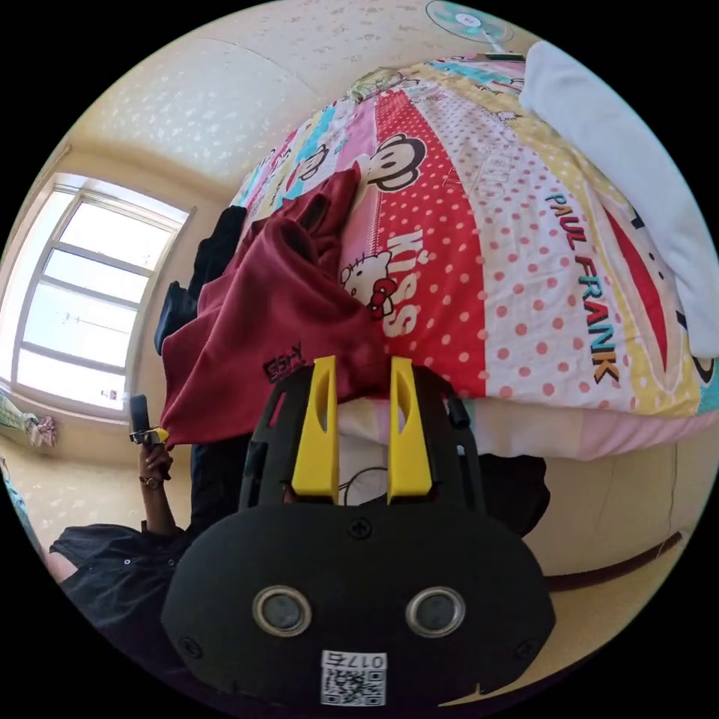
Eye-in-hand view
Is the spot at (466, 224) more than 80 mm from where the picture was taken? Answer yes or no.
yes

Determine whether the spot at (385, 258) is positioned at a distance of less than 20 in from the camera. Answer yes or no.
yes

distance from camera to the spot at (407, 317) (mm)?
Somewhere near 159 mm.

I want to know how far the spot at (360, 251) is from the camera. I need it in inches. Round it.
Roughly 8 in.

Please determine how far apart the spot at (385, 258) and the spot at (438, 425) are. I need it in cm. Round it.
They're about 17 cm apart.

